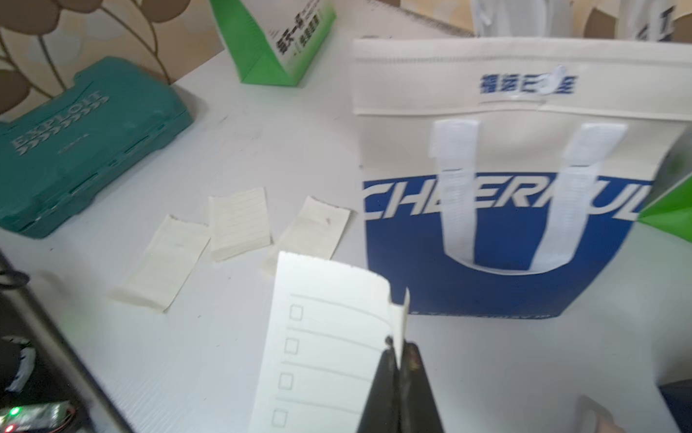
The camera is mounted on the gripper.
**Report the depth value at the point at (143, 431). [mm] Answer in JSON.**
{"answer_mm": 356}

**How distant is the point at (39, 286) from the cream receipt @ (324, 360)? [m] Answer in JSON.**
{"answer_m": 0.486}

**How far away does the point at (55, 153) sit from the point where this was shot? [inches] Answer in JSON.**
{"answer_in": 19.4}

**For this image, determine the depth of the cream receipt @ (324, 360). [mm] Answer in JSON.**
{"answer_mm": 119}

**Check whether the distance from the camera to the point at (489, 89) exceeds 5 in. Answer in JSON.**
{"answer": true}

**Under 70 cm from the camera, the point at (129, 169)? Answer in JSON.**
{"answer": true}

